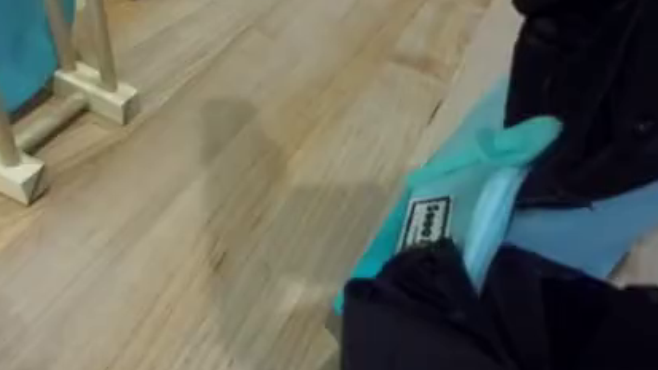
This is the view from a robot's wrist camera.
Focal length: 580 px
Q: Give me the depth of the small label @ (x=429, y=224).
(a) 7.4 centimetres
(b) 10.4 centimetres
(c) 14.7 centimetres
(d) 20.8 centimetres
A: d
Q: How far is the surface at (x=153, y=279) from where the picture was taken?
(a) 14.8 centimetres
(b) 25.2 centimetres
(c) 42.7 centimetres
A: b
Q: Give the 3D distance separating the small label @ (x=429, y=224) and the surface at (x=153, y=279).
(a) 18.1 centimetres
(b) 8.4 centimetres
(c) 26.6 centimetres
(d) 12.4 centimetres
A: d
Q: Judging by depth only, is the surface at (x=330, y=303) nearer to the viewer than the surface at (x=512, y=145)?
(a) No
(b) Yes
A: a
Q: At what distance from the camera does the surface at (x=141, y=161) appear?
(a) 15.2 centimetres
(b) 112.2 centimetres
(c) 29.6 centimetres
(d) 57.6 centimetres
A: c
